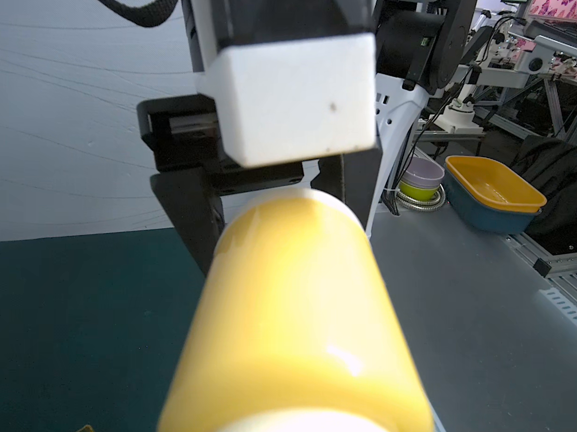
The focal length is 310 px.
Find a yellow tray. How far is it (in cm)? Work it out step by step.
Position in the image: (488, 179)
Edge pixels: (456, 155), (530, 212)
Size in the image = √((530 - 456)² + (212 - 155)²) = 93 px
True size ≈ 23.6 cm
Depth = focal length · true size / size in the image = 310 · 23.6 / 93 = 78.7 cm
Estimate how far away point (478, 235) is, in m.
0.722
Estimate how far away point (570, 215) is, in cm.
101.4
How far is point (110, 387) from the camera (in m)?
0.395
